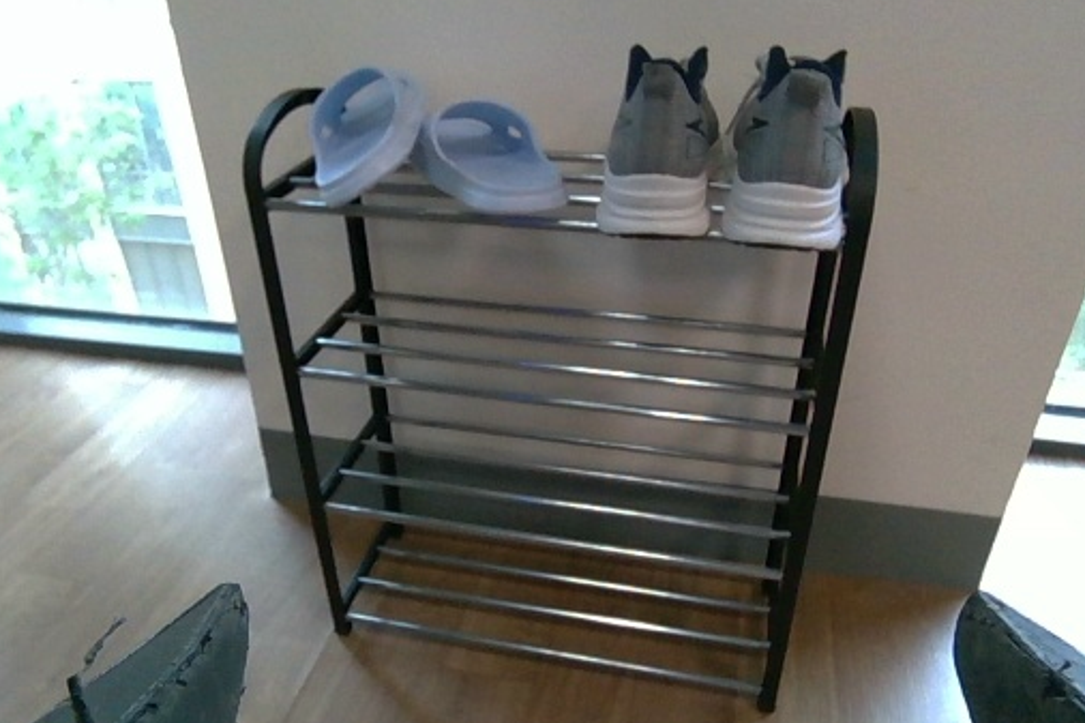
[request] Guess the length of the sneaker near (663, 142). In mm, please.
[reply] 125 mm
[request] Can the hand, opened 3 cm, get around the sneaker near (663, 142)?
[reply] no
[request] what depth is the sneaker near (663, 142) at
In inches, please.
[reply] 23.7 in
